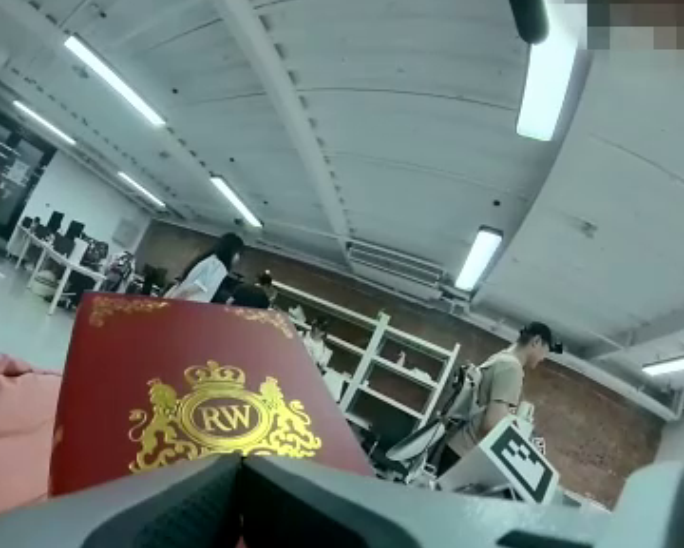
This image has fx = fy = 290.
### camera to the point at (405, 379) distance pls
Its depth is about 380.3 centimetres.

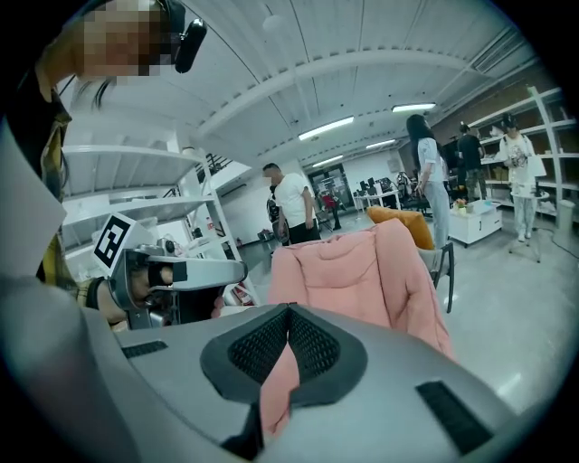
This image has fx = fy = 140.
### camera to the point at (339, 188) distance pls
Its depth is about 511.5 centimetres.

